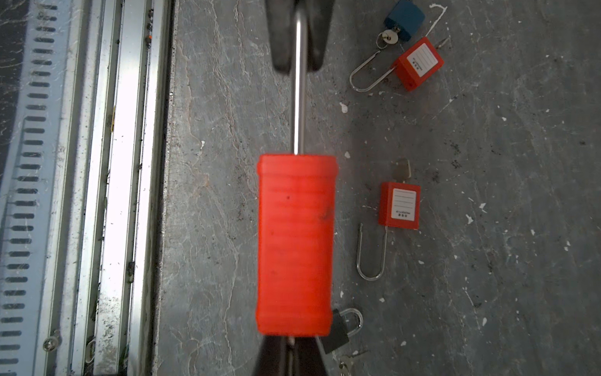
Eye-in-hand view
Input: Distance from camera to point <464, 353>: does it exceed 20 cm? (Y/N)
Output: Y
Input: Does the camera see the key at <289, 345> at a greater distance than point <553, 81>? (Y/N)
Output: N
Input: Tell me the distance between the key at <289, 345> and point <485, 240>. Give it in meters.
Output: 0.344 m
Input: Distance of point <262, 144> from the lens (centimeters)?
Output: 28.4 cm
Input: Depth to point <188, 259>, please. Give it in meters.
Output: 0.265 m
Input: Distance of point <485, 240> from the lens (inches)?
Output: 13.1 in
